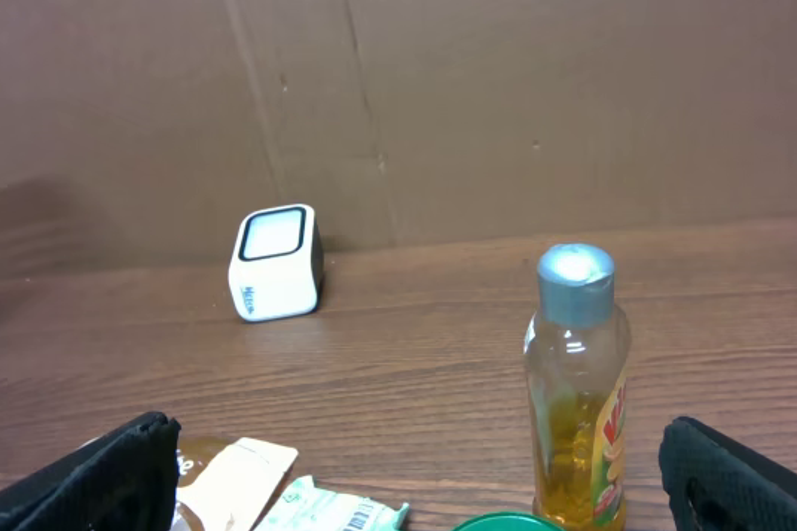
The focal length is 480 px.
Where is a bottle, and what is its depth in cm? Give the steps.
Pixel: (579, 332)
Opposite edges: (528, 388), (623, 388)
Span in pixels = 623 - 528 = 95 px
Actual span ≈ 4.1 cm
Distance = focal length * actual span / span in pixels = 480 * 4.1 / 95 = 20.7 cm
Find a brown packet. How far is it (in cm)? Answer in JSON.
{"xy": [232, 467], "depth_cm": 31.2}
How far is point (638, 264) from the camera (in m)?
0.512
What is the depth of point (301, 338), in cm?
48.3
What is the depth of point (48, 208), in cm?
73.0
